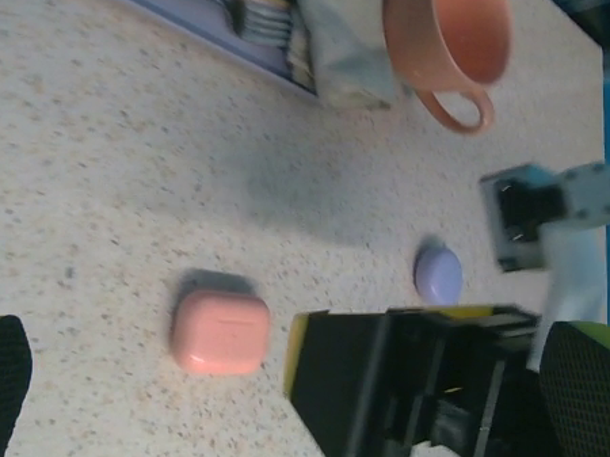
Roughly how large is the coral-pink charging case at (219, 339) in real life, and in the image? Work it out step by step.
Physical size ≈ 4.2 cm
Endpoints: (216, 372), (225, 293)
Size in pixels = sqrt((225 - 216)^2 + (372 - 293)^2) = 80 px
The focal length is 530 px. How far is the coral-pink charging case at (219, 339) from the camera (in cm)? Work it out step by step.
Distance from the camera = focal length * physical size / size in pixels = 530 * 4.2 / 80 = 27.8 cm
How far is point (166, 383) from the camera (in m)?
0.286
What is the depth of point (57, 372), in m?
0.251
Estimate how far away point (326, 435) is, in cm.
19.5
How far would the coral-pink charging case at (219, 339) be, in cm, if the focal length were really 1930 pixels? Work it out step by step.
Distance from the camera = focal length * physical size / size in pixels = 1930 * 4.2 / 80 = 101.3 cm
